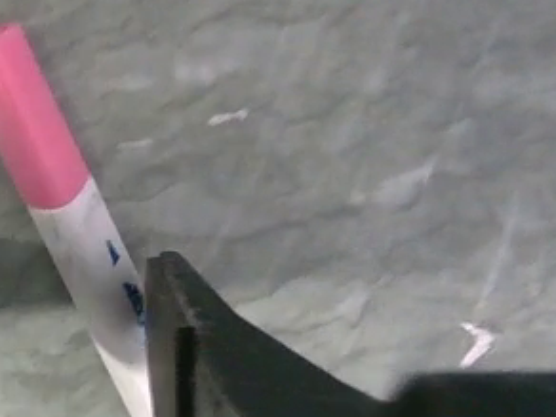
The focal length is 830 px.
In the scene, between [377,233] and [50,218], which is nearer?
[50,218]

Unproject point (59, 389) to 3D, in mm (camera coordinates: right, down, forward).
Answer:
(-43, 36, 161)

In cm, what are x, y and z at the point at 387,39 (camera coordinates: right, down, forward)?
(1.9, -3.1, 15.7)

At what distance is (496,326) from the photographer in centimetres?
19.1

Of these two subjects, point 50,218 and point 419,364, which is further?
point 419,364

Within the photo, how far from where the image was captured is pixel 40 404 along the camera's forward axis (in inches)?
6.34

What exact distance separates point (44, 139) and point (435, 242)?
0.084 m

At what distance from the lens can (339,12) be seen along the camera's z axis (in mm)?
151

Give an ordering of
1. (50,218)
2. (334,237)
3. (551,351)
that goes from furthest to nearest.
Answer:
(551,351) → (334,237) → (50,218)

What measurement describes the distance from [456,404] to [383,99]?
12.7 cm

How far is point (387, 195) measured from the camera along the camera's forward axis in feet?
0.556

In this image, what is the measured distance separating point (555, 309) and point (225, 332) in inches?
4.42

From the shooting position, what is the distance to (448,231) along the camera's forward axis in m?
0.177

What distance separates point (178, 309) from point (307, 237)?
0.060m

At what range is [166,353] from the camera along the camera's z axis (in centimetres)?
11.1

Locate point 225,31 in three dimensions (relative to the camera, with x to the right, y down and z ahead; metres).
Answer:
(-0.009, -0.031, 0.145)

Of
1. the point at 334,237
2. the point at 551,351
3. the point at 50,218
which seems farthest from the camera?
the point at 551,351

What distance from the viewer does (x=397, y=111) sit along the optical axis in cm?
16.3

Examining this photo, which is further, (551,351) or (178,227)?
(551,351)

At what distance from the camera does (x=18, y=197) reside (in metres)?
0.143

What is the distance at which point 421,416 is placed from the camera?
39mm

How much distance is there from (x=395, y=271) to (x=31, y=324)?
74mm

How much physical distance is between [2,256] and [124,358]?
0.031 m
